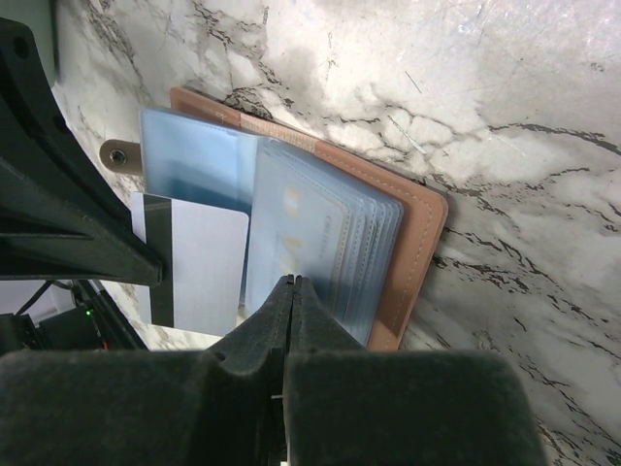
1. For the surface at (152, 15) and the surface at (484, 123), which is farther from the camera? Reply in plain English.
The surface at (152, 15) is the more distant one.
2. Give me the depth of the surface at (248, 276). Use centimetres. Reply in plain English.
Roughly 18.7 centimeters.
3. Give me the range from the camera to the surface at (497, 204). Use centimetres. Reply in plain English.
Its depth is about 10.9 centimeters.
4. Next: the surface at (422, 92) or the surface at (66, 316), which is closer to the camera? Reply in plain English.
It looks like the surface at (422, 92) is nearer.
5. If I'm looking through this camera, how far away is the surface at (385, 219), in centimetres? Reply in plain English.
The camera is 12.0 centimeters from the surface at (385, 219).
